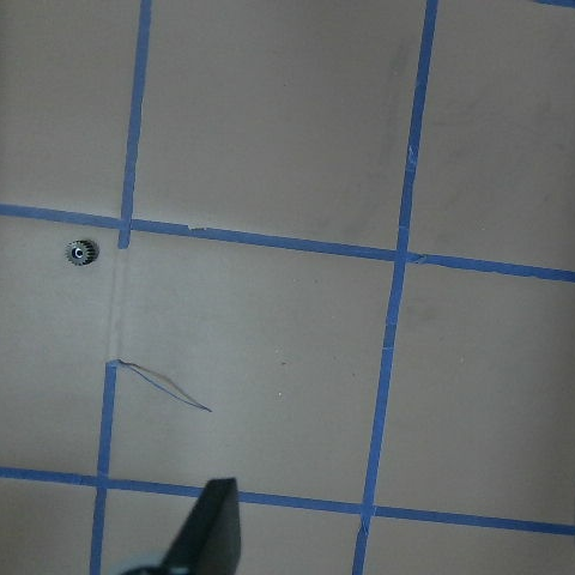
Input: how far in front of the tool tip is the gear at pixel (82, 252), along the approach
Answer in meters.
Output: 0.337 meters
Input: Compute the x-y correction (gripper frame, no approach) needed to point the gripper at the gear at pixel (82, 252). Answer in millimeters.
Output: left by 260 millimeters / up by 52 millimeters
